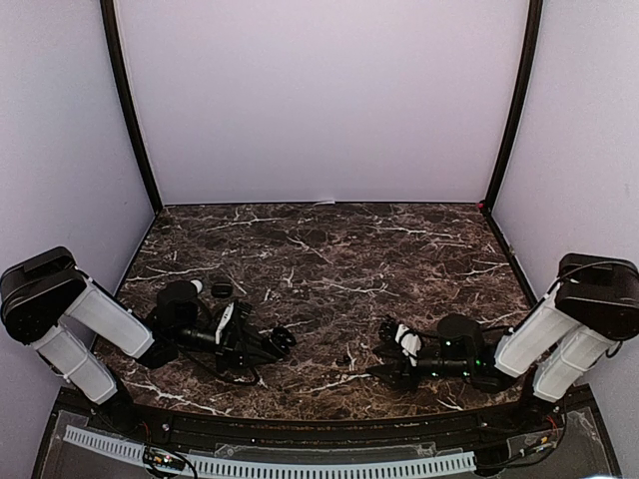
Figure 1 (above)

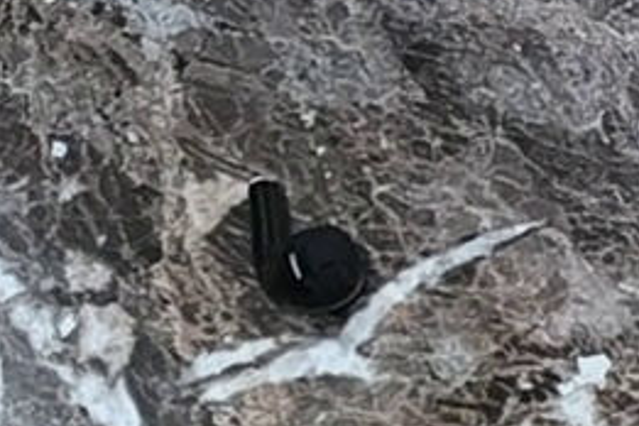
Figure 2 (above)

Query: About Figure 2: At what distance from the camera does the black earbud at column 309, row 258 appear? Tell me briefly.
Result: 140 mm, roughly.
